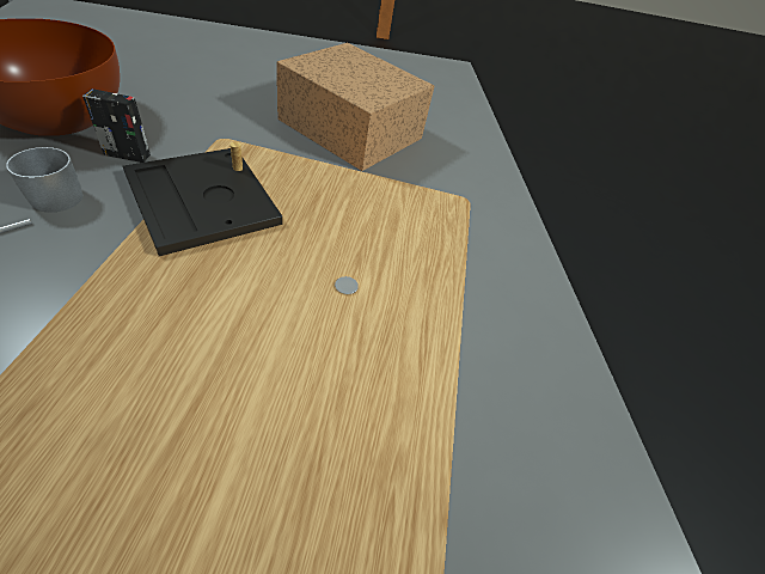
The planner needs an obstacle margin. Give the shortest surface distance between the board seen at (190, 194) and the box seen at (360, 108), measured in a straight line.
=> 10.6 centimetres.
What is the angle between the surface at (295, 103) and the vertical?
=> 0°.
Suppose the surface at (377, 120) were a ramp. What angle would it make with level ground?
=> 90°.
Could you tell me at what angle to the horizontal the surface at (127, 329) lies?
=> 0°.
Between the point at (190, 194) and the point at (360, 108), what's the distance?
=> 22.4 centimetres.
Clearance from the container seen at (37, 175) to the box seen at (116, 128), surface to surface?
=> 6.1 centimetres.
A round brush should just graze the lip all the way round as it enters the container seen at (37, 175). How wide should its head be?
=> 4.9 centimetres.
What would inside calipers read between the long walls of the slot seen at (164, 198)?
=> 3.2 centimetres.
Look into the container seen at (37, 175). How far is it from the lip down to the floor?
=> 4.2 centimetres.
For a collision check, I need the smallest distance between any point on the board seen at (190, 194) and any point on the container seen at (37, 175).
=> 4.4 centimetres.
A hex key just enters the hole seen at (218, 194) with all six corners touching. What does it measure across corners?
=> 3.3 centimetres.
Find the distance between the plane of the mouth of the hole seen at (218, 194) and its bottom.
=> 0.3 centimetres.
